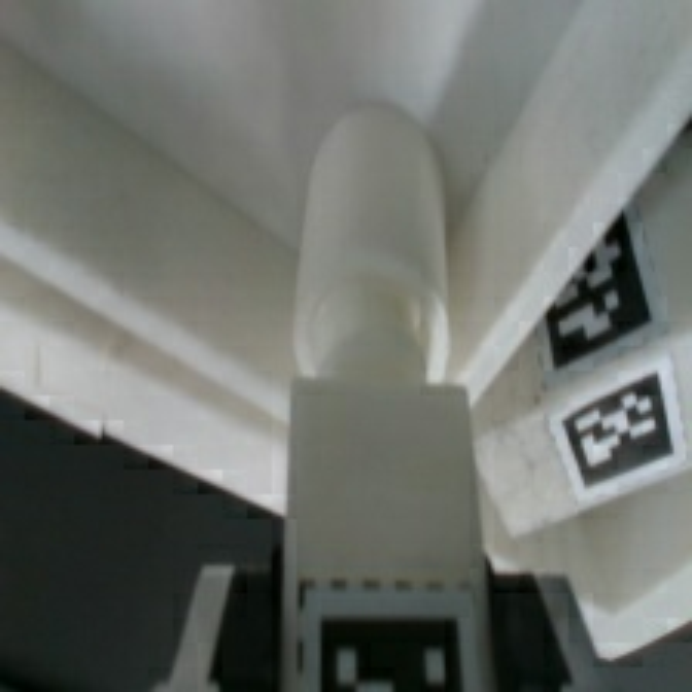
Measure how far the surface at (x=57, y=551) and the surface at (x=16, y=322) are from each other. (in millimeters) Roughly is fine. Digits only. Answer: 147
Looking at this photo, what's the depth of the surface at (x=57, y=551) in millimeters? Roughly is fine. Digits only. Answer: 228
Need depth of the surface at (x=582, y=193) from the camera. (in millimeters) Roughly is fine. Digits only. Answer: 82
So how far away from us is the surface at (x=637, y=471) in this picture in millimeters? Roughly is fine. Digits only. Answer: 120
How far away from the viewer does the surface at (x=474, y=329) sit in millimeters? Roughly is fine. Digits only. Answer: 101
Tell which is farther away: the surface at (x=653, y=57) or the surface at (x=16, y=322). Answer: surface at (x=16, y=322)
